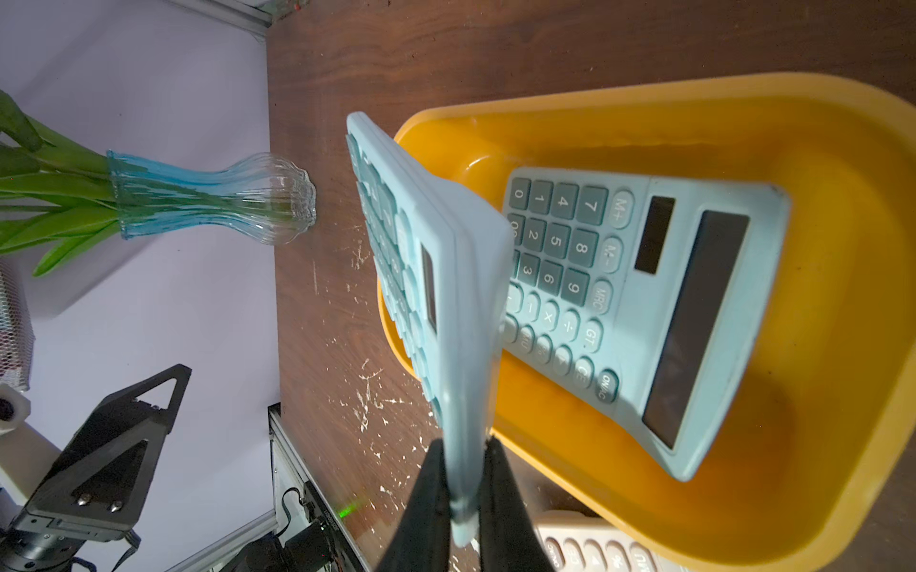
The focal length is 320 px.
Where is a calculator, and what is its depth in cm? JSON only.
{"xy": [647, 259], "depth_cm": 14.7}
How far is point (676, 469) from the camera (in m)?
0.135
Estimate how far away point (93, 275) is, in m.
0.482
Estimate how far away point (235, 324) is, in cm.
63.8
